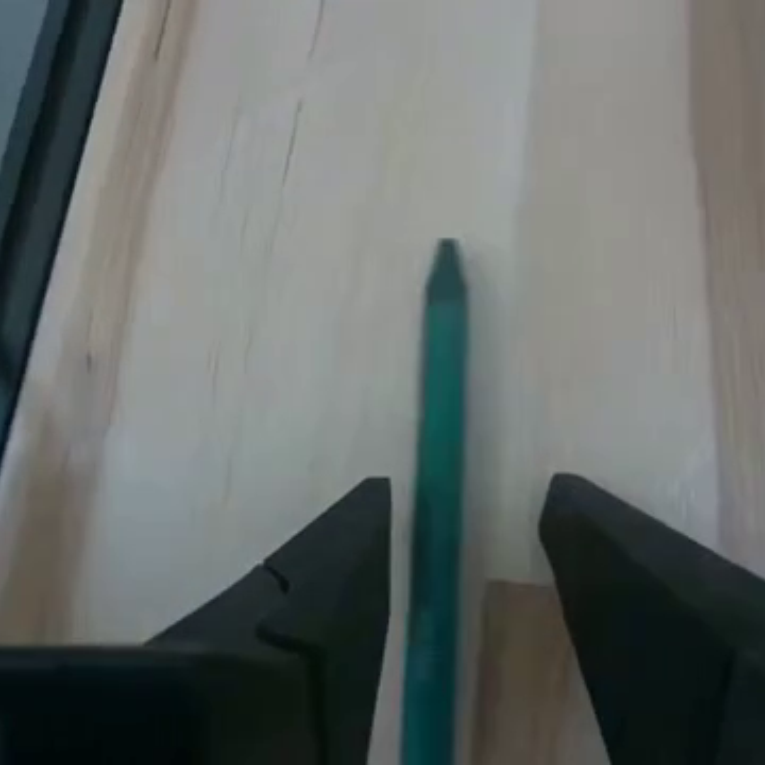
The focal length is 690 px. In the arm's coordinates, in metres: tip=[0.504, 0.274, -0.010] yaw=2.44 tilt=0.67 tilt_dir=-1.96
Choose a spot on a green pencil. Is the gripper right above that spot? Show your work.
Green pencil: pixel (436, 445)
Spot straight below the gripper: (475, 504)
Offset right in the picture ≈ -0.004 m
Offset up in the picture ≈ 0.007 m
Picture right, in the arm's axes = (cos(yaw), sin(yaw)) = (cos(2.44), sin(2.44)) = (-0.764, 0.645)
Picture up, in the arm's axes = (-sin(yaw), cos(yaw)) = (-0.645, -0.764)
Move = offset right · picture right + offset up · picture up = -0.004 · (-0.764, 0.645) + 0.007 · (-0.645, -0.764) = (-0.001, -0.008) m
Goal = tip + move = (0.504, 0.274) + (-0.001, -0.008) = (0.503, 0.266) m
Length of the move = √((-0.001)² + (-0.008)²) = 0.008 m
Lined up (within 0.02 m)? 0.008 < 0.02, so yes
